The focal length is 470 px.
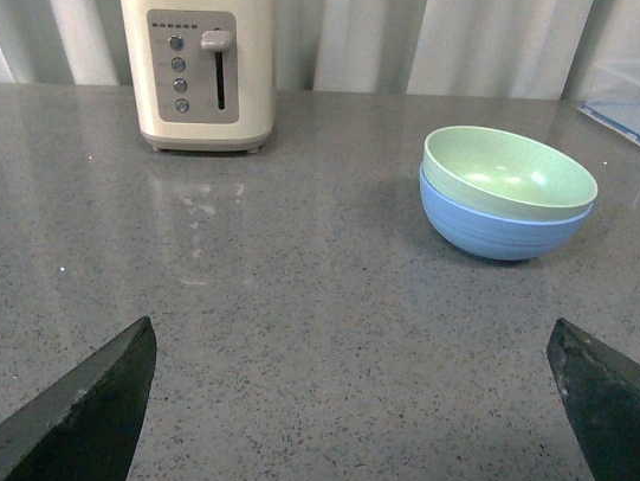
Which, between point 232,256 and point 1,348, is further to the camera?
point 232,256

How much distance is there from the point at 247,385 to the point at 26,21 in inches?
29.01

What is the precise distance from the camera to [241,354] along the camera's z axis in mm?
290

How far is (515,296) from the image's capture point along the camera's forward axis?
35.5 cm

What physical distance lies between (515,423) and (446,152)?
0.250 metres

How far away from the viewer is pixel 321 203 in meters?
0.460

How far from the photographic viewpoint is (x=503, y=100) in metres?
0.803

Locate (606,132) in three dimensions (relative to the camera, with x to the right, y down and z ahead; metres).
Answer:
(0.415, -0.157, 0.692)

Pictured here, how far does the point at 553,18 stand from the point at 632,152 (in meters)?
0.248

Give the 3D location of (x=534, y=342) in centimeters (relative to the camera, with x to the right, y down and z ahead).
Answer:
(14.1, 6.7, 31.5)

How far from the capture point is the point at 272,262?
37.4cm

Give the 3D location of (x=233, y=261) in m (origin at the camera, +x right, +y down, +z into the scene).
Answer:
(-0.068, 0.016, 0.372)

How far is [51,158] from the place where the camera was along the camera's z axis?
52.0cm

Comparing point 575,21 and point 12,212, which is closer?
point 12,212

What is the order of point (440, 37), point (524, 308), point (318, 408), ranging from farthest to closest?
point (440, 37)
point (524, 308)
point (318, 408)

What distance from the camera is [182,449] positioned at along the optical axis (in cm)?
23.5

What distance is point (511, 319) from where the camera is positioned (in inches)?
13.11

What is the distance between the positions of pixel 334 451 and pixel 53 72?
78.0 centimetres

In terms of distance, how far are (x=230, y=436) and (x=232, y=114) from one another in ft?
1.149

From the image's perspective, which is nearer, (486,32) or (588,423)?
(588,423)

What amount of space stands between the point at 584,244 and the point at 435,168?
16.8 cm

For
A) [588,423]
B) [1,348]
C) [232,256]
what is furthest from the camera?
[232,256]

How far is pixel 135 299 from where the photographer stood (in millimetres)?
328
